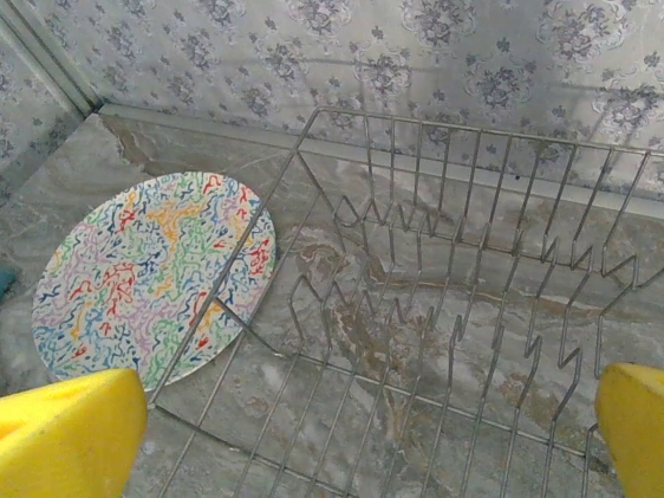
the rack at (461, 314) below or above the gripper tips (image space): above
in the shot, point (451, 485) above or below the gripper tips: below
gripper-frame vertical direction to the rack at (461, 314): down
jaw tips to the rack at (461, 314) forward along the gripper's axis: 27 centimetres
